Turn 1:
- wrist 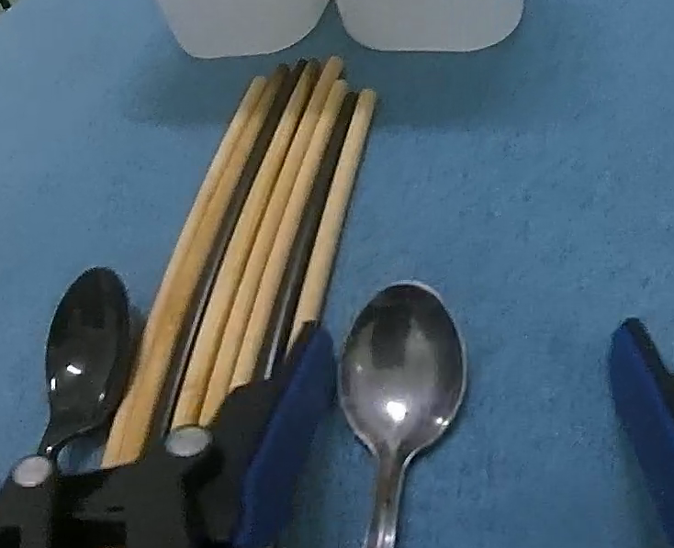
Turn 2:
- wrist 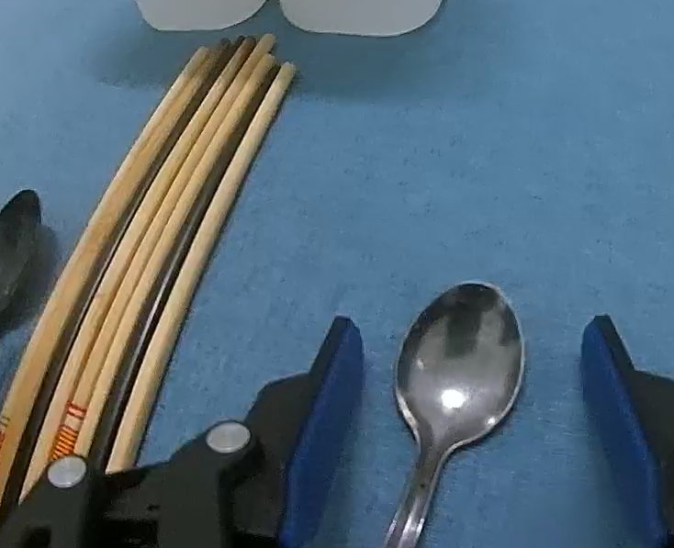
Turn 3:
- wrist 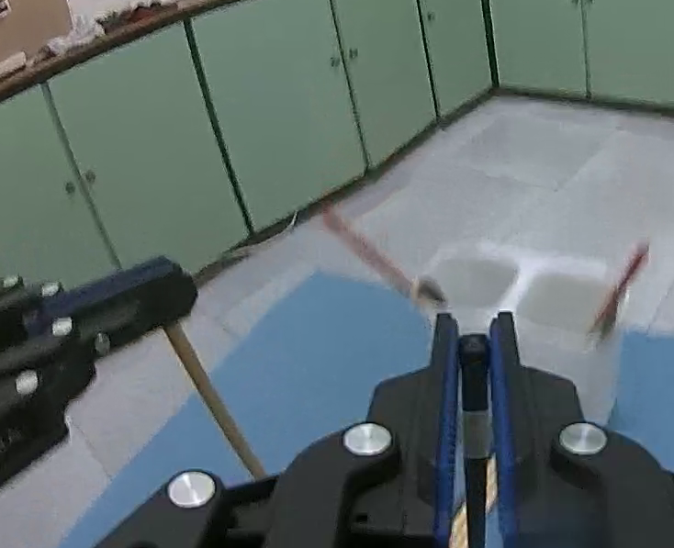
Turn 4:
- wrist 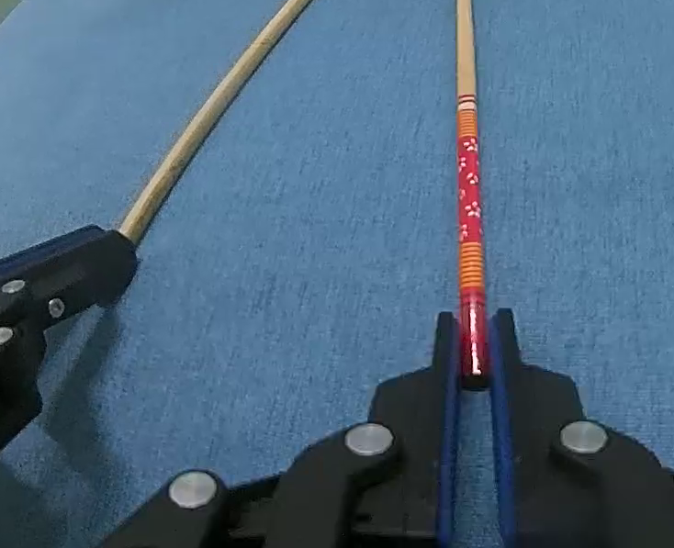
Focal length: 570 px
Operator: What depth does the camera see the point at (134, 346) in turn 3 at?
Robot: It's about 59.6 inches away.
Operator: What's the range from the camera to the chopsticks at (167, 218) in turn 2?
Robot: Looks like 6.5 inches.
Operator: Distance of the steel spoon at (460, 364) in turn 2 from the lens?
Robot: 4.7 inches or so.
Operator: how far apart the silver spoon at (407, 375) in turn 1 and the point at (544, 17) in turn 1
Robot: Roughly 5.4 inches.
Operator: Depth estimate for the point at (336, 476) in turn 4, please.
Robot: Close to 2.9 inches.
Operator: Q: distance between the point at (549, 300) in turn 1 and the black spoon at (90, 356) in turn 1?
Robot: Roughly 4.6 inches.
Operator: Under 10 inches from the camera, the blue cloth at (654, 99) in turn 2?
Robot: Yes
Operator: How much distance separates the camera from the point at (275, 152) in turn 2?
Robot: Depth: 6.9 inches.
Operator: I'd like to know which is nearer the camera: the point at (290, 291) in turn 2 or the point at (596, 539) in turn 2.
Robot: Looks like the point at (596, 539) in turn 2.
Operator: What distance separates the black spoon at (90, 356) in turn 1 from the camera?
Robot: 5.4 inches, roughly.
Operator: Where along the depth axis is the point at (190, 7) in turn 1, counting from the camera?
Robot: About 7.5 inches from the camera.
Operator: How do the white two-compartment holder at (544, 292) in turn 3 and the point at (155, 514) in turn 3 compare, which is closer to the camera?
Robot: The point at (155, 514) in turn 3 is nearer the lens.
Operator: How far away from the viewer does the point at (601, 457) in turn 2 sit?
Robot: 4.3 inches or so.
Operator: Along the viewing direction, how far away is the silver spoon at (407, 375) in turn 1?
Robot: Approximately 4.6 inches.
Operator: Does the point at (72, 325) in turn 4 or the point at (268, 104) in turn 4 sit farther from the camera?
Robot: My answer is the point at (268, 104) in turn 4.
